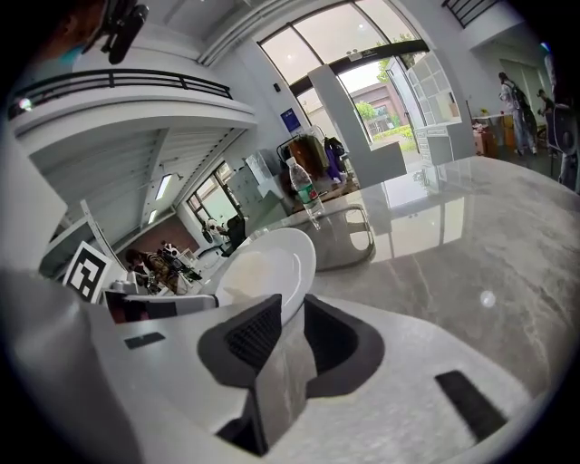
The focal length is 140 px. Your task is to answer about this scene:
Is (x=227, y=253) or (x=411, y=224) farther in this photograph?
(x=227, y=253)

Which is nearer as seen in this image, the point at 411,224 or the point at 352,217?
the point at 411,224

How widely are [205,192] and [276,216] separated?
130.79 inches

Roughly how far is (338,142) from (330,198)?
1.126m

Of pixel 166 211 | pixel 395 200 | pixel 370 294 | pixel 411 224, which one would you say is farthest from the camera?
pixel 166 211

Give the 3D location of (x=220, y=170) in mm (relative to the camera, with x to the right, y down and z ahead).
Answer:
(-2292, -1763, 3891)

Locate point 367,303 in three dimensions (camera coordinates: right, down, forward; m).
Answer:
(0.105, 0.108, 0.162)

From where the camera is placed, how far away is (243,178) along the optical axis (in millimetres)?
3092

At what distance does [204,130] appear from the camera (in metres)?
2.196

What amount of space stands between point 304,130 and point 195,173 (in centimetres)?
370.0

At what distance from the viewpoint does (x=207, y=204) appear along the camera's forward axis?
4601 millimetres

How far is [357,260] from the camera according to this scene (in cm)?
23.4

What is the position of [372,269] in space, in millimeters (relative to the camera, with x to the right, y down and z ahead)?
(134, 73, 203)

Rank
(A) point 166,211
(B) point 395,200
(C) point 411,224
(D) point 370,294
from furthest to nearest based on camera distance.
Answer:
(A) point 166,211 → (B) point 395,200 → (C) point 411,224 → (D) point 370,294

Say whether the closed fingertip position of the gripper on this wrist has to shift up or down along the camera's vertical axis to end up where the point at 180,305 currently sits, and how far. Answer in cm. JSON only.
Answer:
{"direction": "down", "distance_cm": 3.3}

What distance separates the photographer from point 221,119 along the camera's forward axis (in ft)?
6.121

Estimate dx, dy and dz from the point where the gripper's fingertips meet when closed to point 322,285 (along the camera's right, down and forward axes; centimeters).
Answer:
(6.0, 5.3, 12.5)

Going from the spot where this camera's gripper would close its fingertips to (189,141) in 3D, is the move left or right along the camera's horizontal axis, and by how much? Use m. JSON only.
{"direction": "left", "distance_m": 2.181}

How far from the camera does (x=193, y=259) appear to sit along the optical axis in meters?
4.682

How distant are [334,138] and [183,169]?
13.141ft

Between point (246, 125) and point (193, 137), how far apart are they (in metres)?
1.191

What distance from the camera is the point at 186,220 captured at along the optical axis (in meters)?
4.787

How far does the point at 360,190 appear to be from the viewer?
1.697ft

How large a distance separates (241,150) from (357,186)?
2.921m

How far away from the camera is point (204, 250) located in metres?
5.359

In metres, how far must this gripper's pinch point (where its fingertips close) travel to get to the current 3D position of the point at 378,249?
0.210
